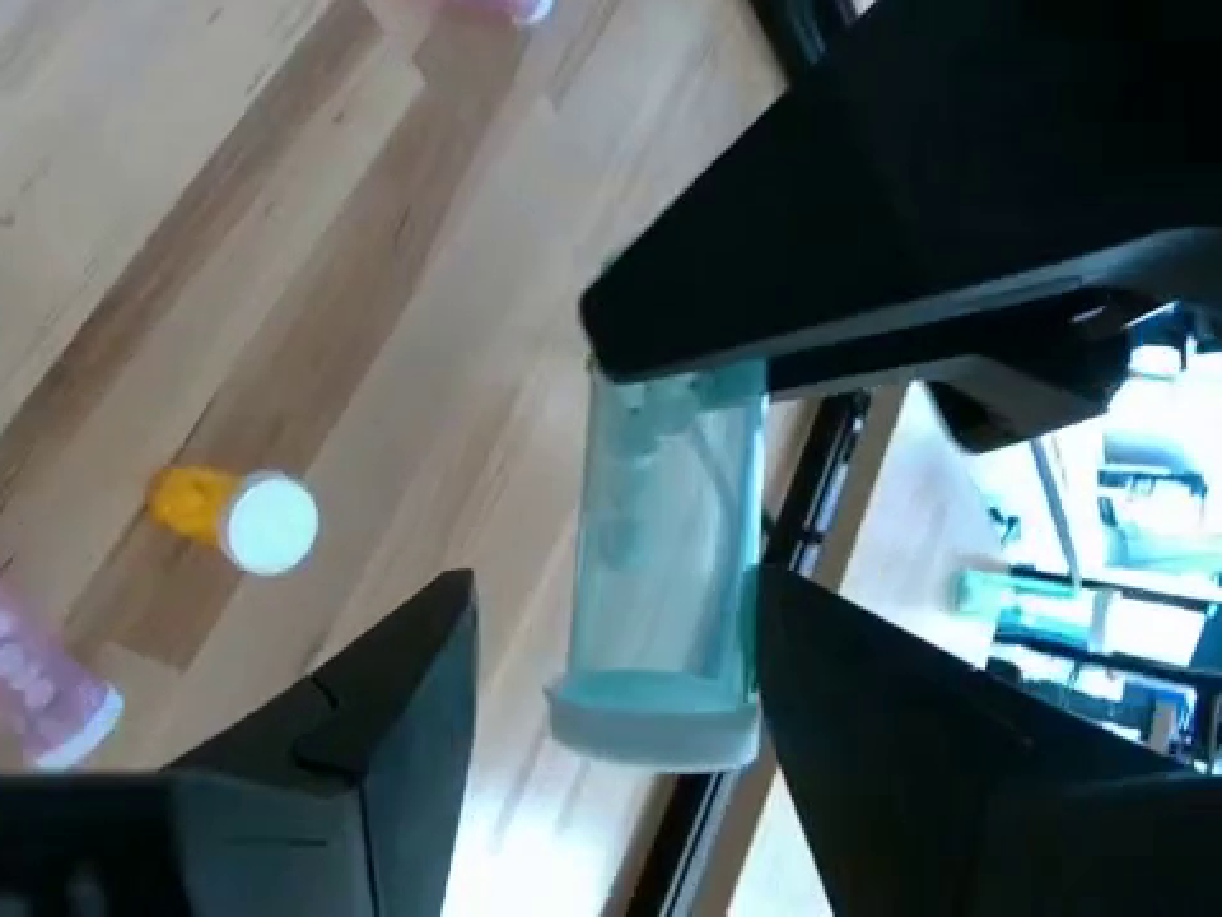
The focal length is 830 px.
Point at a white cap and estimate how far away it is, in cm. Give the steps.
Location: (268, 526)
Opposite edges: (247, 571), (293, 480)
Size in pixels = √((293 − 247)² + (571 − 480)²) = 102 px
Real size ≈ 2.7 cm
Distance from the camera = focal length × real size / size in pixels = 830 × 2.7 / 102 = 22.0 cm
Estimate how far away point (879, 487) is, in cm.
30.2
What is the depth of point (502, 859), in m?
0.394
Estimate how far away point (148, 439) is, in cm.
25.6
